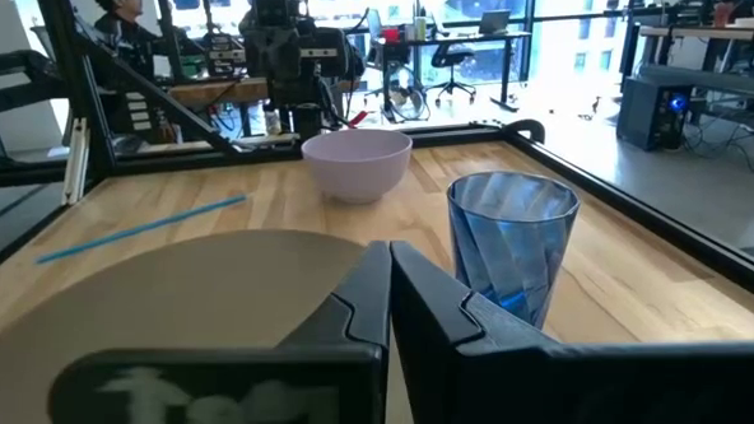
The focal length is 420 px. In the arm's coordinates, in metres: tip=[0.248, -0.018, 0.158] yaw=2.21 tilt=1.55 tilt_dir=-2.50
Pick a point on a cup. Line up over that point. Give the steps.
Cup: pixel (513, 208)
Where the gripper would land: below the picture
Offset right in the picture ≈ 0.101 m
Offset up in the picture ≈ 0.193 m
Picture right, in the arm's axes = (cos(yaw), sin(yaw)) = (cos(2.21), sin(2.21)) = (-0.597, 0.803)
Picture up, in the arm's axes = (-sin(yaw), cos(yaw)) = (-0.803, -0.597)
Move = offset right × picture right + offset up × picture up = 0.101 × (-0.597, 0.803) + 0.193 × (-0.803, -0.597) = (-0.215, -0.034) m
New position = tip + move = (0.248, -0.018) + (-0.215, -0.034) = (0.033, -0.052) m
Length of the move = √((-0.215)² + (-0.034)²) = 0.218 m
Lined up to begin with (within 0.02 m)? 0.218 ≥ 0.02, so no
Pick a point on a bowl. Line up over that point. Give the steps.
Bowl: pixel (352, 181)
Where the gripper would land: below the picture
Offset right in the picture ≈ -0.027 m
Offset up in the picture ≈ 0.384 m
Picture right, in the arm's axes = (cos(yaw), sin(yaw)) = (cos(2.21), sin(2.21)) = (-0.597, 0.803)
Picture up, in the arm's axes = (-sin(yaw), cos(yaw)) = (-0.803, -0.597)
Move = offset right × picture right + offset up × picture up = -0.027 × (-0.597, 0.803) + 0.384 × (-0.803, -0.597) = (-0.292, -0.251) m
New position = tip + move = (0.248, -0.018) + (-0.292, -0.251) = (-0.044, -0.269) m
Length of the move = √((-0.292)² + (-0.251)²) = 0.385 m
Lined up to begin with (within 0.02 m)? 0.385 ≥ 0.02, so no
